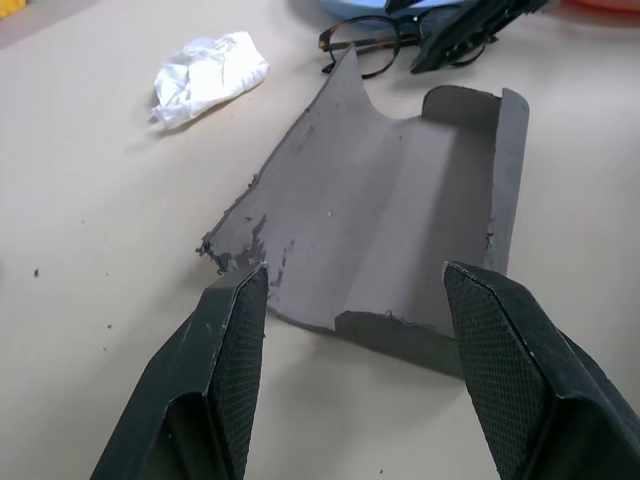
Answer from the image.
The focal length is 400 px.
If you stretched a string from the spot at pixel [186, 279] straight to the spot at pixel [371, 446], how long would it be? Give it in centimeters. Roughly 10.8 cm in a straight line.
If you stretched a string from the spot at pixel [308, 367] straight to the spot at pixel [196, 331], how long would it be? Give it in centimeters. Roughly 9.1 cm in a straight line.
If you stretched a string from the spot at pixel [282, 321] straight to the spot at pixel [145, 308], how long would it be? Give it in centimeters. Roughly 6.4 cm in a straight line.
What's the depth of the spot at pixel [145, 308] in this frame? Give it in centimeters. Maybe 17.7 cm.
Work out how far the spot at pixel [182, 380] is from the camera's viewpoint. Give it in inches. Roughly 2.4 in from the viewpoint.
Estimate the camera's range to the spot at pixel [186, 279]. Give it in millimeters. Maybe 184 mm.
